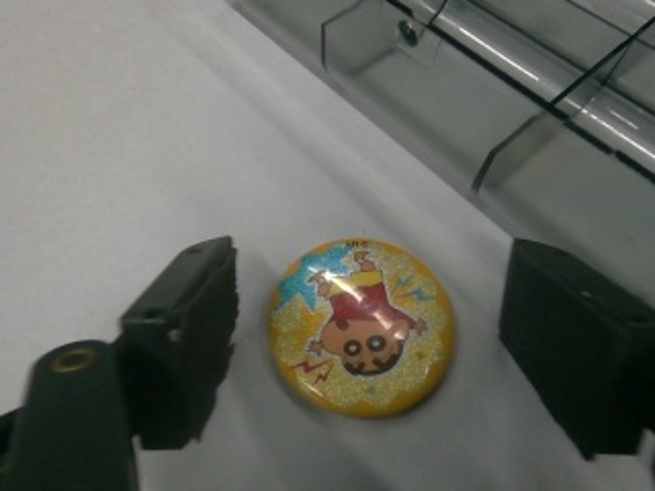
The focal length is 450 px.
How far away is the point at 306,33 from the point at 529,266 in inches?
4.59

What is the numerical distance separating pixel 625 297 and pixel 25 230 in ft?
0.461

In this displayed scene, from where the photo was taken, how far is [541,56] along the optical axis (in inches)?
5.82

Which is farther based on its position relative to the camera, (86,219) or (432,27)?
(432,27)

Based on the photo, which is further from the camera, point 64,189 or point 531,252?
point 64,189

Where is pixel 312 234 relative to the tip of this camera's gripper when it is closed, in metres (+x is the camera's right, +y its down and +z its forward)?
(-0.012, -0.010, 0.009)

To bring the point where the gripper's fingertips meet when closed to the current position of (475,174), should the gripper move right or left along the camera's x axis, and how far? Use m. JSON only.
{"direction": "right", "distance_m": 0.034}

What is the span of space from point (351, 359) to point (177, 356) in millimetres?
46

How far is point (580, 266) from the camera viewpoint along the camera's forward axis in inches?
3.09

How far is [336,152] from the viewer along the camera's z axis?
135 mm

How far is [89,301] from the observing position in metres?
0.112

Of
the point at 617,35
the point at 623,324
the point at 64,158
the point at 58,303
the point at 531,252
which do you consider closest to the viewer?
the point at 623,324

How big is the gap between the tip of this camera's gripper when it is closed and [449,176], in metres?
0.041

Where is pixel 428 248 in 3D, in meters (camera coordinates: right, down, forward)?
(0.027, 0.001, 0.120)

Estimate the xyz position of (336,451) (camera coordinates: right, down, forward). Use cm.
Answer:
(0.2, 4.5, 9.7)

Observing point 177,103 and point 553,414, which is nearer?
point 553,414

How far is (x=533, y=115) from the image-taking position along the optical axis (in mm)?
140

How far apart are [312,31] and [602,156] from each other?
4.07 inches

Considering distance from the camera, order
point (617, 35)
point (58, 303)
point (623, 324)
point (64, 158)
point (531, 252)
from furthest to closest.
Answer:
point (617, 35), point (64, 158), point (58, 303), point (531, 252), point (623, 324)

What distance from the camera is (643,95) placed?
13.4cm

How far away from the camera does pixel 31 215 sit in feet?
0.406

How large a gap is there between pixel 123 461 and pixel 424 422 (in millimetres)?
72

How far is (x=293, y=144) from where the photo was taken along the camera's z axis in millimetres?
136

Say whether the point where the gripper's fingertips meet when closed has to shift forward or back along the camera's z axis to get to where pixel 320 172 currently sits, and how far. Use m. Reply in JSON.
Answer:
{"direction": "forward", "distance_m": 0.019}

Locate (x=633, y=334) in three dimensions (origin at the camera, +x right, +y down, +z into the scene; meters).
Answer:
(0.042, 0.012, 0.061)

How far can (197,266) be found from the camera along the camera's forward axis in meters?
0.079

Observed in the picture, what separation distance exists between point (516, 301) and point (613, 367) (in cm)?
2.5
